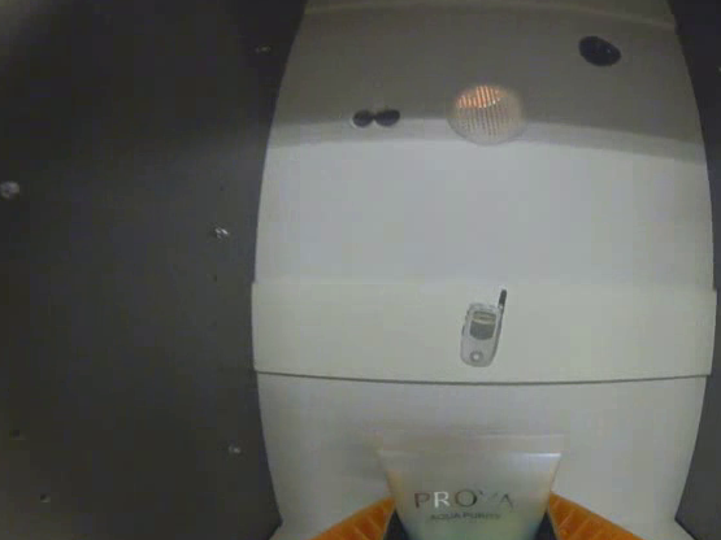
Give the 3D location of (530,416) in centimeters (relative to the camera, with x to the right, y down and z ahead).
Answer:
(11.4, 11.6, 26.1)

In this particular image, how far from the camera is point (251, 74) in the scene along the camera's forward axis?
28.0cm

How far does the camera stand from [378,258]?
0.296 m

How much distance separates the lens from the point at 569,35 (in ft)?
0.943

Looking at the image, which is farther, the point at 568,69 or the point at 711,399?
the point at 568,69

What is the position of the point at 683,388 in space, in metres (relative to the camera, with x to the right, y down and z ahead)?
(0.233, 0.098, 0.234)

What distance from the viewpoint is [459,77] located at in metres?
0.302

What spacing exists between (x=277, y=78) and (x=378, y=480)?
373mm

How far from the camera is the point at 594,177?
26.9cm

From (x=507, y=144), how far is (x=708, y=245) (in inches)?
7.04

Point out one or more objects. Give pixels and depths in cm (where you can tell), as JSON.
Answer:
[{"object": "small silver flip phone", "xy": [481, 332], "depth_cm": 27.4}, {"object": "white shelf", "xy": [364, 332], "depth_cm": 29.3}, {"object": "soft tube", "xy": [468, 535]}, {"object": "round perforated disc", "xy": [489, 112], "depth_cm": 29.3}, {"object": "open cabinet", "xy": [88, 281]}]

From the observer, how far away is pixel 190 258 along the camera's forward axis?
23.9 cm

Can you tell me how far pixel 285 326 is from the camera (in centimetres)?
30.6

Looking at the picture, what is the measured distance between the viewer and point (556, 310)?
0.264m

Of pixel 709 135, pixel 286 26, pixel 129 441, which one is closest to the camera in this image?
pixel 129 441

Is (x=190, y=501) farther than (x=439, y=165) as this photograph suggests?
No

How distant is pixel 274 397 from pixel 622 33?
0.463 m

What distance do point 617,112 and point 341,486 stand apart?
1.313ft
